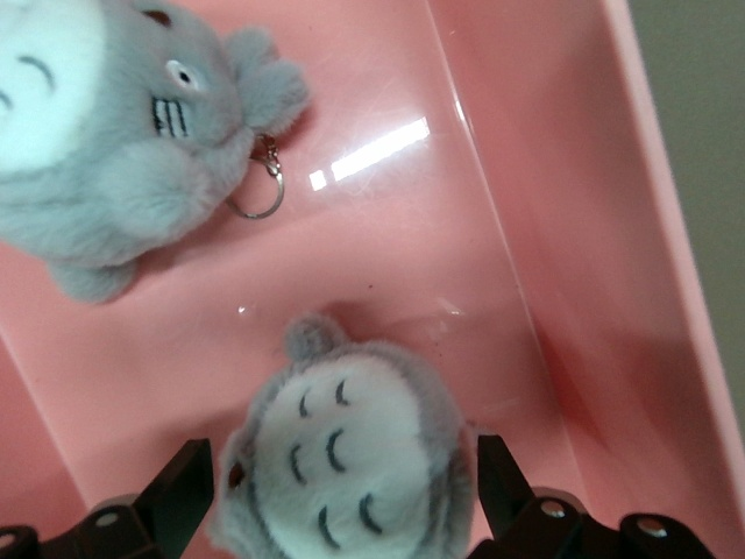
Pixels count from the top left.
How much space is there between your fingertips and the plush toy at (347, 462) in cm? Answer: ~3.0cm
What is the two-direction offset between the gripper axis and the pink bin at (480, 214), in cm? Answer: 5.3cm right; 8.4cm up
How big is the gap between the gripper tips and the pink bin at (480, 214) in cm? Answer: ~10.3cm
